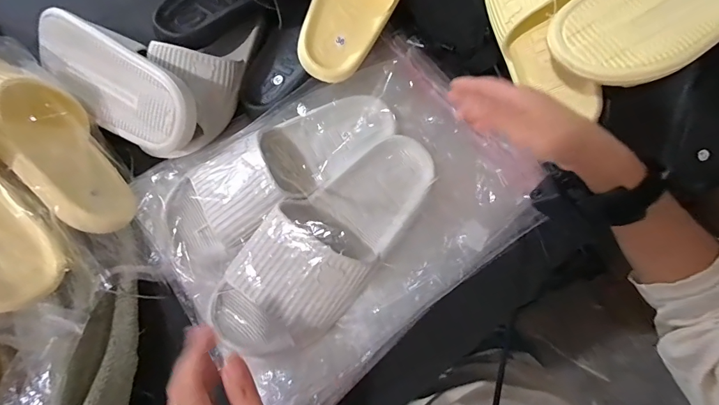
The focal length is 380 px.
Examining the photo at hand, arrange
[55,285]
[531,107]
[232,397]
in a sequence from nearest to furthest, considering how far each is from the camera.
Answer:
[232,397] < [531,107] < [55,285]

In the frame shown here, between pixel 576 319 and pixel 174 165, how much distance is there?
1.16 metres

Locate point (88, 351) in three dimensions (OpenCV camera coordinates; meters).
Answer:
(-0.261, 0.144, 0.366)

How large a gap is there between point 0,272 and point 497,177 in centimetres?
50.0

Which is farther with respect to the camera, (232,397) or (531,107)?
(531,107)

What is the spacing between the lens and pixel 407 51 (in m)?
0.49

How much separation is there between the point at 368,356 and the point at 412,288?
0.08m

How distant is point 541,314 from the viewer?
1173 millimetres

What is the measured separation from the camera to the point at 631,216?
32.0 cm

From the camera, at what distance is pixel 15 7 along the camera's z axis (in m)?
0.56

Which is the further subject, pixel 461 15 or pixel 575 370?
pixel 575 370

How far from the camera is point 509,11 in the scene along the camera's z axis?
41.3 cm

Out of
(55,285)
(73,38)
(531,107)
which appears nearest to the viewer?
(531,107)

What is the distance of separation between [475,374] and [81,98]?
1.967 ft

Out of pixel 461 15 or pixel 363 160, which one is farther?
pixel 461 15

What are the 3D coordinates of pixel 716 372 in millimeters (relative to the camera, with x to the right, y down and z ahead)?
(275, 131, 292)

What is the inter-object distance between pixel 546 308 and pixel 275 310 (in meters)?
1.06

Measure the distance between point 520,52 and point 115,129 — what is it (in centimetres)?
48.5

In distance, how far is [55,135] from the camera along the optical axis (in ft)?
1.27

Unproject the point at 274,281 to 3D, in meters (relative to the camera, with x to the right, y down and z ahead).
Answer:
(-0.078, 0.073, 0.351)

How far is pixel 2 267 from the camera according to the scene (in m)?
0.35

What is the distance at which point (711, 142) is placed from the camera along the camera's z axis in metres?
0.46

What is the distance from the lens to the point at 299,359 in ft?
1.21
